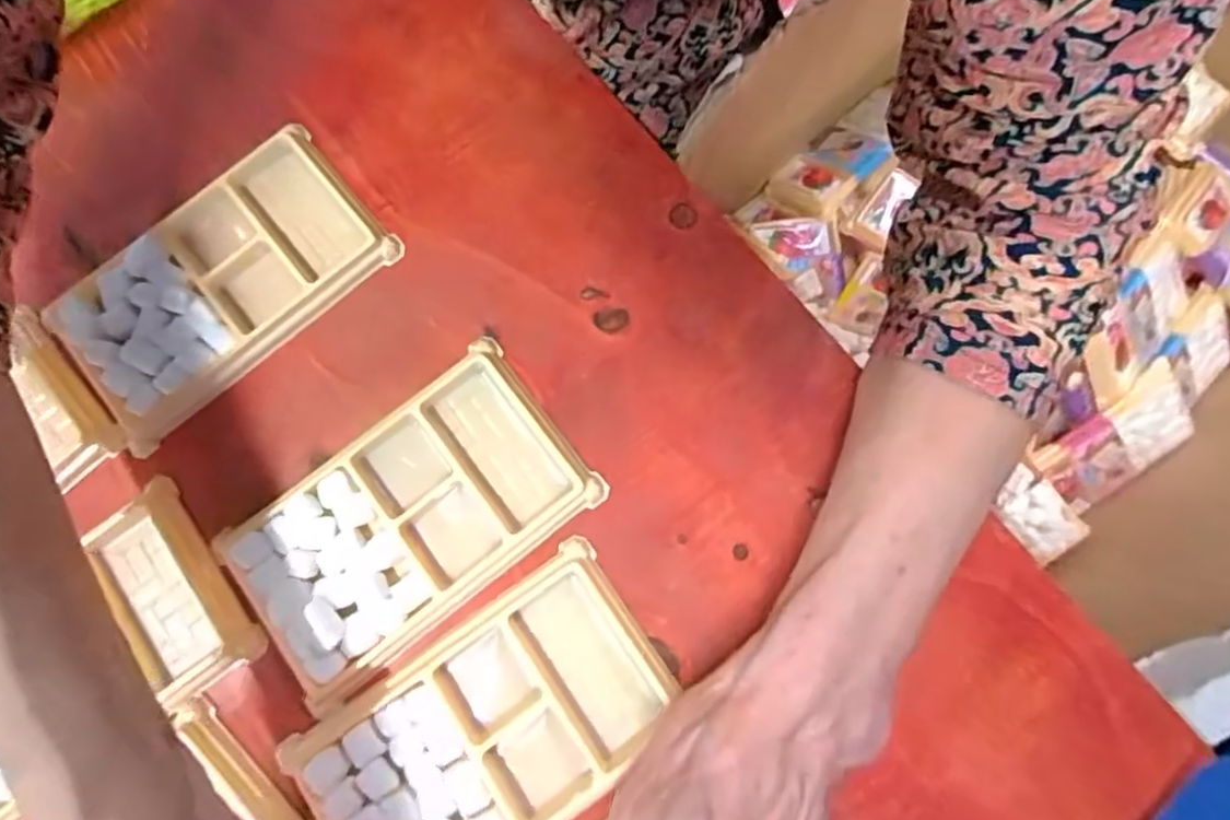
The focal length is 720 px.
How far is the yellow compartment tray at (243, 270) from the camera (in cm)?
30.5
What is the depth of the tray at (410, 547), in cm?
27.9
